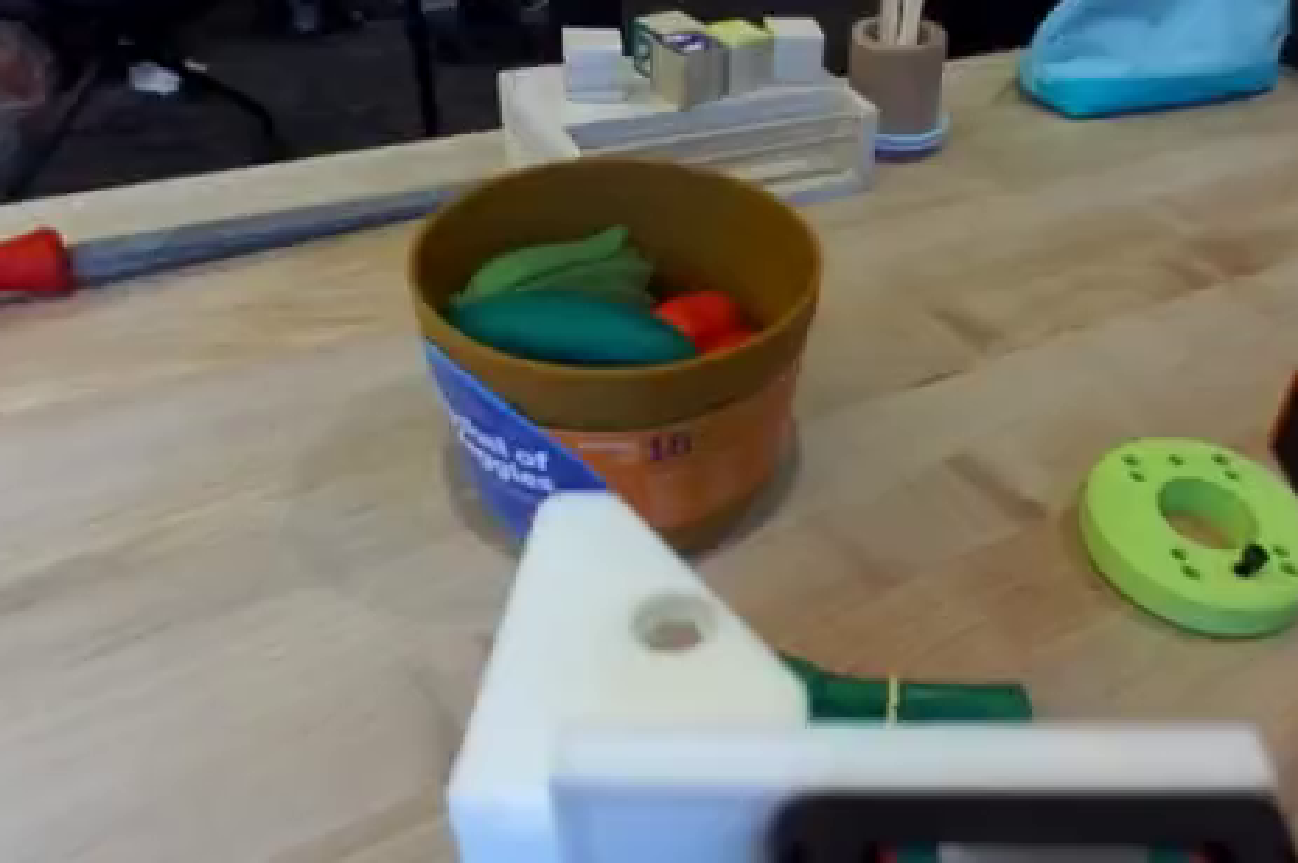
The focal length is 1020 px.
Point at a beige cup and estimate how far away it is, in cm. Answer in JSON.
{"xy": [898, 74], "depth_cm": 61.0}
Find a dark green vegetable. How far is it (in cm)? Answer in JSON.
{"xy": [573, 329], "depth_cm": 31.3}
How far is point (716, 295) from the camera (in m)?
0.397
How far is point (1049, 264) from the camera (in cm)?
55.7
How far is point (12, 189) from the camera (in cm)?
206.4
